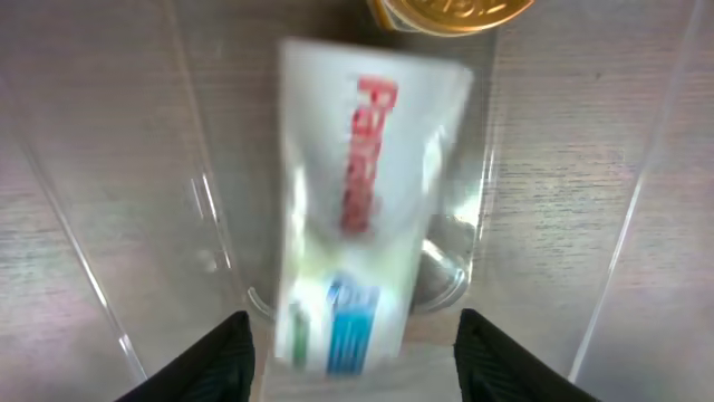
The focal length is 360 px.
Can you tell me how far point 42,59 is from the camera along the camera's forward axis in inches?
4.81

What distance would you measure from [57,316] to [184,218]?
0.09m

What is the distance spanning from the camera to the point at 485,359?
0.07m

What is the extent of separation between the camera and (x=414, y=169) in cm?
10.5

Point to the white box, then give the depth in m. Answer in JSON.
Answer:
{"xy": [357, 212], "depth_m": 0.108}

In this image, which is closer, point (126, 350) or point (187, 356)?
point (187, 356)

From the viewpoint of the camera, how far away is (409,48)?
0.421 ft

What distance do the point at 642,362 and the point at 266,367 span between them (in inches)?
8.65

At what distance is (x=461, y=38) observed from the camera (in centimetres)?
12.9

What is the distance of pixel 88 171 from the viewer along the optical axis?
14.0 centimetres

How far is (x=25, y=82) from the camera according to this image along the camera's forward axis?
0.409ft

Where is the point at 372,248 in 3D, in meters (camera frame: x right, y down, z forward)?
(0.004, 0.015, 0.114)

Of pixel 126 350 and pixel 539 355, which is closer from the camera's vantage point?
pixel 126 350

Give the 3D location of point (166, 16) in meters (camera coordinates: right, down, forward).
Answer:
(-0.064, -0.062, 0.119)

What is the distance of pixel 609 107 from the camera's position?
0.14 metres

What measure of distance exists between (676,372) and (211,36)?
0.31 metres

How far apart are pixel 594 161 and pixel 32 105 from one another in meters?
0.22

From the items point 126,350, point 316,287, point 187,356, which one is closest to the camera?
point 187,356

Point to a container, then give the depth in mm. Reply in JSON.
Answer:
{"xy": [632, 223], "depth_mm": 169}
